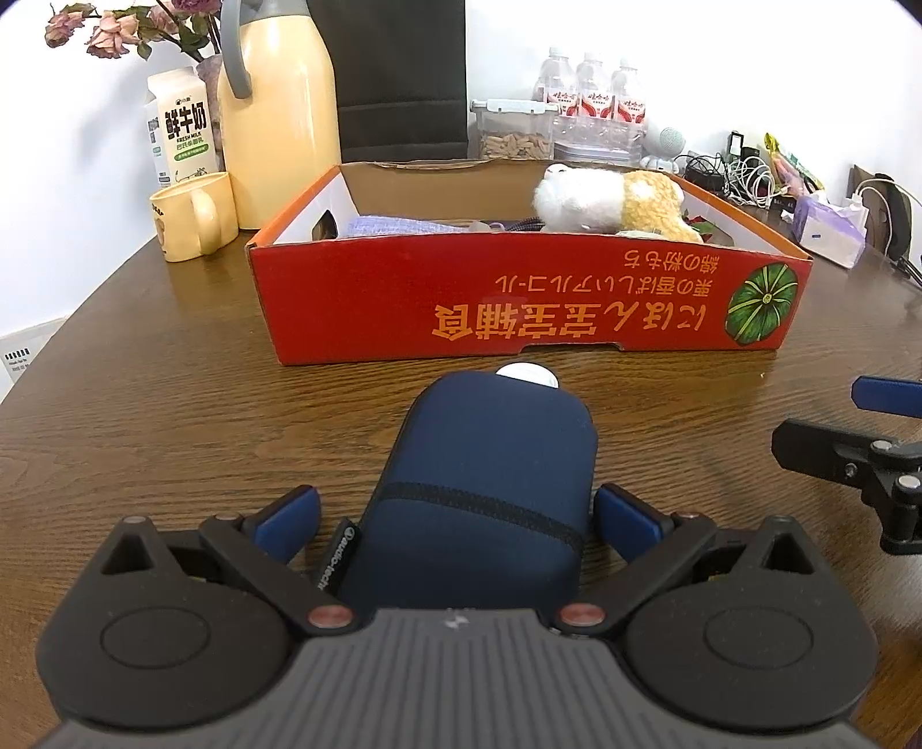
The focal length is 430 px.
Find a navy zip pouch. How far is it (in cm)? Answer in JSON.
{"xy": [490, 461], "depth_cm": 13.0}
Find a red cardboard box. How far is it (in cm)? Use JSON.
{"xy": [519, 311], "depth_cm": 21.2}
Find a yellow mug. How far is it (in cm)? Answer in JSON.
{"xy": [193, 216], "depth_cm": 35.5}
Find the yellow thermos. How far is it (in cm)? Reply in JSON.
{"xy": [277, 110], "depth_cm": 35.4}
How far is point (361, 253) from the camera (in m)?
0.186
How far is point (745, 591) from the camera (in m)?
0.056
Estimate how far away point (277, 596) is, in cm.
6.3
